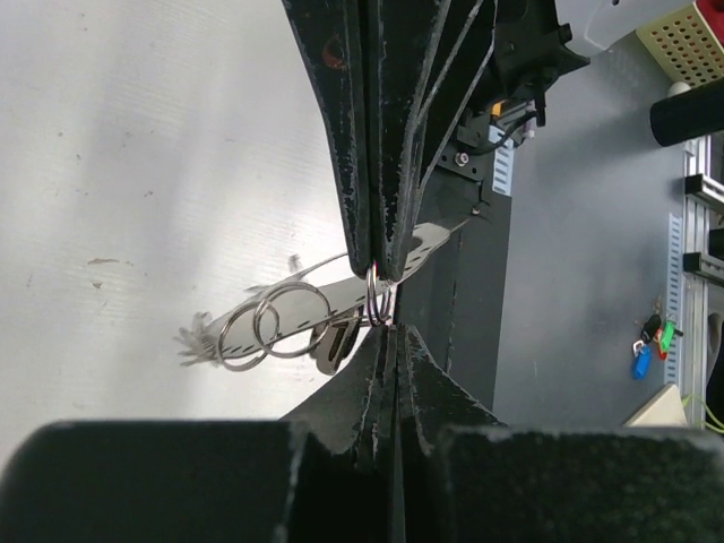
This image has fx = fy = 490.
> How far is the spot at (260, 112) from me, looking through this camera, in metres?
About 0.403 m from the camera.
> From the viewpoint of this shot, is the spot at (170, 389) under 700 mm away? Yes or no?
yes
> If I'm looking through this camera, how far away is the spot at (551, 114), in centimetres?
It's roughly 58.1 cm from the lens.
